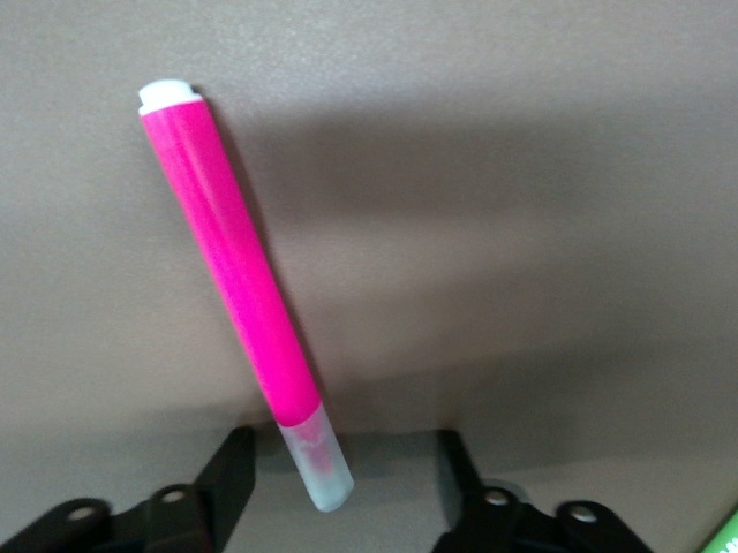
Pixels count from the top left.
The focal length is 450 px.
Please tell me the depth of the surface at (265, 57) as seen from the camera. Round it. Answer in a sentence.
From where the picture was taken, the surface at (265, 57) is about 11 centimetres away.

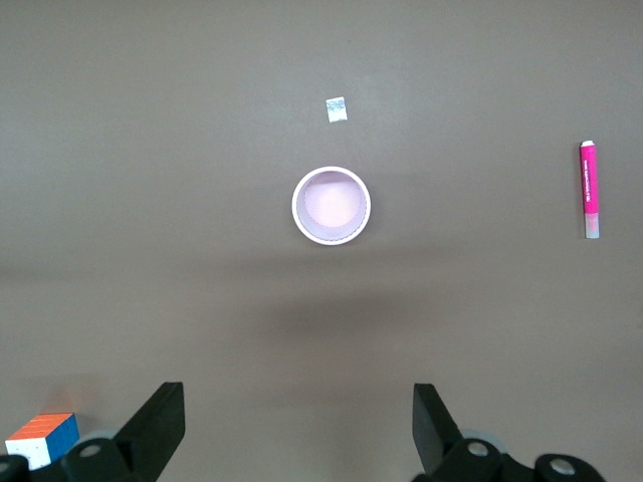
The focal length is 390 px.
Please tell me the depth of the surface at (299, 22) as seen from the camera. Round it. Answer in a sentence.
From where the picture was taken, the surface at (299, 22) is about 49 centimetres away.

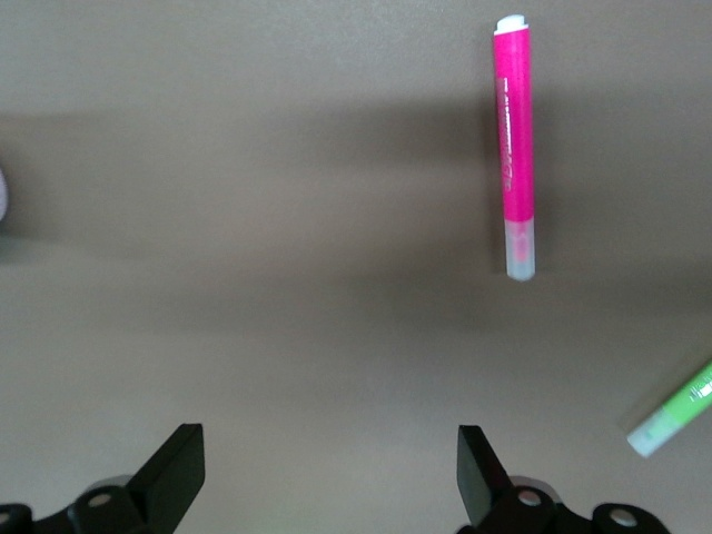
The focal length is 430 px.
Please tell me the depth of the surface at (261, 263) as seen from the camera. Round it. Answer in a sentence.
From where the picture was taken, the surface at (261, 263) is about 27 centimetres away.

